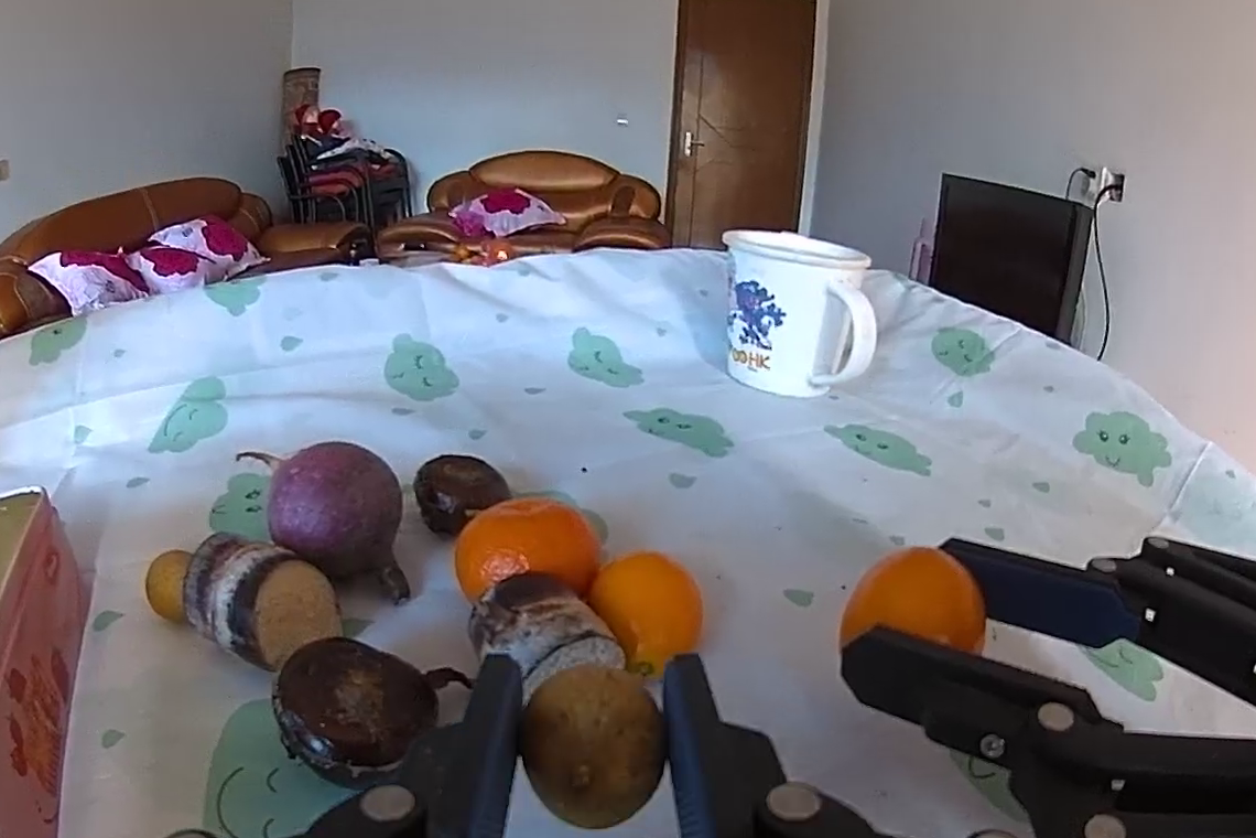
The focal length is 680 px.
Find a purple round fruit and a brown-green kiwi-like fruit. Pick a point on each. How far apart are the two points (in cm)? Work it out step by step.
Purple round fruit: pixel (336, 507), depth ≈ 20.9 cm
Brown-green kiwi-like fruit: pixel (595, 744), depth ≈ 10.4 cm
Gap in the image plane ≈ 9.2 cm
Depth gap = 20.9 - 10.4 = 10.5 cm
Distance = sqrt(gap in the image plane^2 + depth gap^2) = sqrt(9.2^2 + 10.5^2) = 14.0 cm
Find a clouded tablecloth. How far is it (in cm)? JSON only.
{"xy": [832, 502], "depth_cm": 30.2}
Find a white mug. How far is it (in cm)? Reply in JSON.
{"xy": [793, 314], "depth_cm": 39.3}
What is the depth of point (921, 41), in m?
2.171
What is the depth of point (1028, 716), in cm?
9.7
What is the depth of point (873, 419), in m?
0.396
